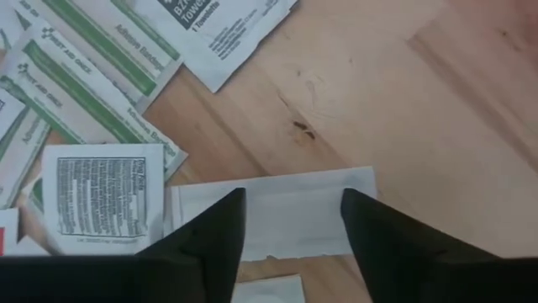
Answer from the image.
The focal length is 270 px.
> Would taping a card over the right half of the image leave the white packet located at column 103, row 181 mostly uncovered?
yes
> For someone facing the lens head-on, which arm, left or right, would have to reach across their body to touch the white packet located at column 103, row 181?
left
